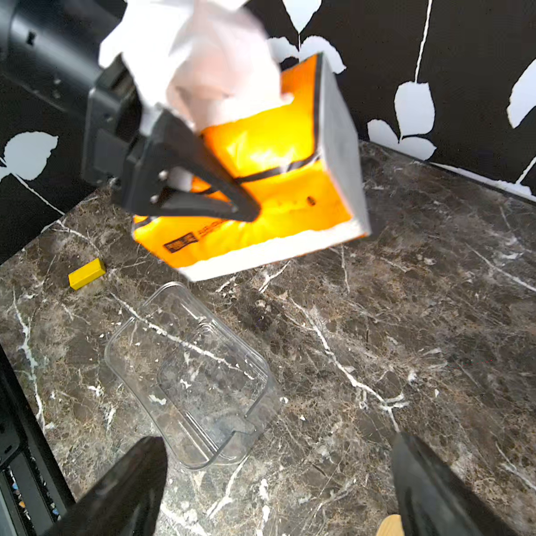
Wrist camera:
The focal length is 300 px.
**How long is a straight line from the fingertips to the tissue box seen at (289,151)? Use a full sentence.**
Measured at the fingertips, my distance to the tissue box seen at (289,151) is 5.2 in.

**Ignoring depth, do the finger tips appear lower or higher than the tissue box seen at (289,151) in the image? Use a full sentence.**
In the image, the finger tips appear lower than the tissue box seen at (289,151).

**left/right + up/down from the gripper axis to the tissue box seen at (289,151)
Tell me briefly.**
Move 0.2 in to the right and 2.8 in up.

